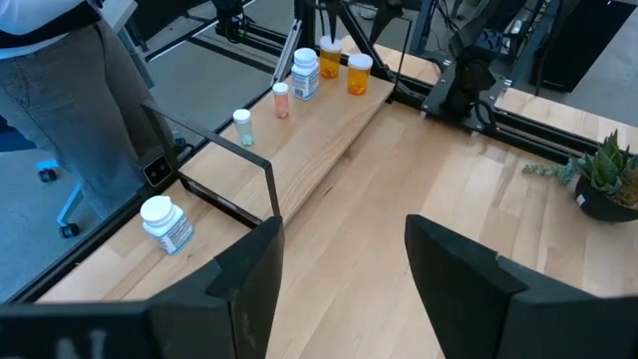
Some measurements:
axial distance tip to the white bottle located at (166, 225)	27.7 centimetres
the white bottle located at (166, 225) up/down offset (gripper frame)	down 15.4 centimetres
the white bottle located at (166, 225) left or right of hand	left
